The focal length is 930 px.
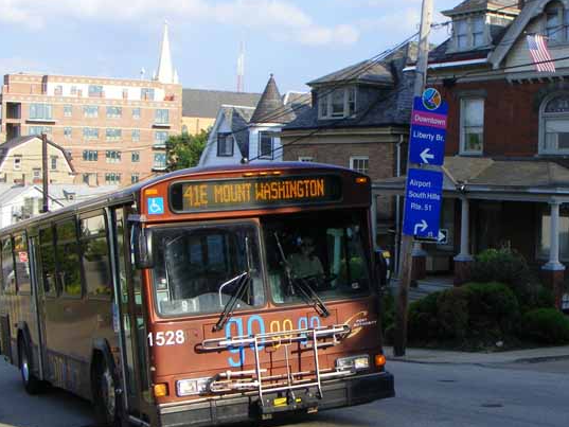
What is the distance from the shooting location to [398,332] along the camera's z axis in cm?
2092

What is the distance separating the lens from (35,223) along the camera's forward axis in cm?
1422

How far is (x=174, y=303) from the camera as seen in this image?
898cm

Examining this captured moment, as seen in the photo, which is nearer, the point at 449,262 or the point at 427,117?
the point at 427,117

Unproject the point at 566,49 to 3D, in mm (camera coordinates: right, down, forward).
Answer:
(8464, -4933, 27982)

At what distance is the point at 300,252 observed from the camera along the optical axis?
9.51m

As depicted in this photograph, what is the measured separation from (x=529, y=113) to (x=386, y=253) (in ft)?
67.5

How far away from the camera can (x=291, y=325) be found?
9.29 metres

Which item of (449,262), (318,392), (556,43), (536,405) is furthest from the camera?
(449,262)

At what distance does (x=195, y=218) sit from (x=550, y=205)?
19489 millimetres

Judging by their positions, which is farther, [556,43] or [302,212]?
[556,43]

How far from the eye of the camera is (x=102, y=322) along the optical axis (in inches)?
416

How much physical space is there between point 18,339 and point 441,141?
9.82 metres

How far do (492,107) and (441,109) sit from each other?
426 inches

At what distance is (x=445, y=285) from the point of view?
30.0 metres

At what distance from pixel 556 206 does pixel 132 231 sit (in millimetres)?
19397

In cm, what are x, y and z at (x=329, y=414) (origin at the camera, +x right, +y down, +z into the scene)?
(53, 240, 1110)

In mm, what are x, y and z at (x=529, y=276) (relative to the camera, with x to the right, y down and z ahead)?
(6326, 1615, 24135)

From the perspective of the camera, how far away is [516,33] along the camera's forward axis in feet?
95.3

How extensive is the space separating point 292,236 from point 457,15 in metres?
24.1

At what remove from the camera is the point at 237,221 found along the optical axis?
933cm

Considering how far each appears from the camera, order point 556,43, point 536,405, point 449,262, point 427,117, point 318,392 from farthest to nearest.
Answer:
1. point 449,262
2. point 556,43
3. point 427,117
4. point 536,405
5. point 318,392

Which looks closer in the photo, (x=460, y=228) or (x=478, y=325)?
(x=478, y=325)
